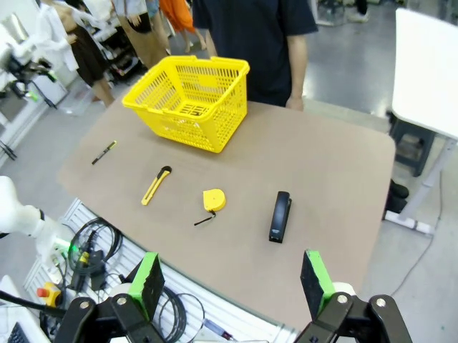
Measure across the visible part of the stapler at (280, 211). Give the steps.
Real size: about 11.8 cm
Edge pixels: (275, 241), (285, 192)
Size in the image = sqrt((285 - 275)^2 + (241 - 192)^2) = 50 px
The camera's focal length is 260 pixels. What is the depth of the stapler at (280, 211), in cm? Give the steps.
Distance = focal length * real size / size in the image = 260 * 11.8 / 50 = 61.4 cm
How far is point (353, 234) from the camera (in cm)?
55.8
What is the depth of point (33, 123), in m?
3.276
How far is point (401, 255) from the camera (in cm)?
126.3
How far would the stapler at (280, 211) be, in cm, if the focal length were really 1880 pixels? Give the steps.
Distance = focal length * real size / size in the image = 1880 * 11.8 / 50 = 443.7 cm
